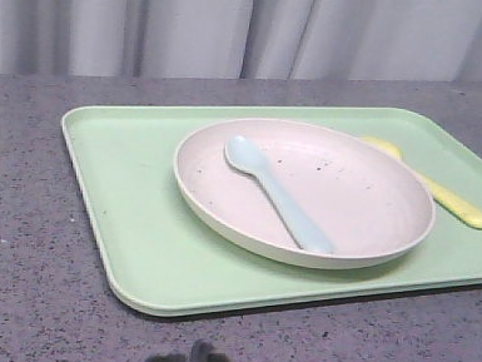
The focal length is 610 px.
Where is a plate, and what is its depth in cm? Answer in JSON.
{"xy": [367, 199], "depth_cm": 50.1}
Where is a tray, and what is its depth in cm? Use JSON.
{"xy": [169, 267], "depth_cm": 40.3}
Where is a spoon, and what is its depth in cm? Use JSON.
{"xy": [242, 154], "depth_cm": 51.6}
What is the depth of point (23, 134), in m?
0.521
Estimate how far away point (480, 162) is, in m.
0.574
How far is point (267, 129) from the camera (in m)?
0.546
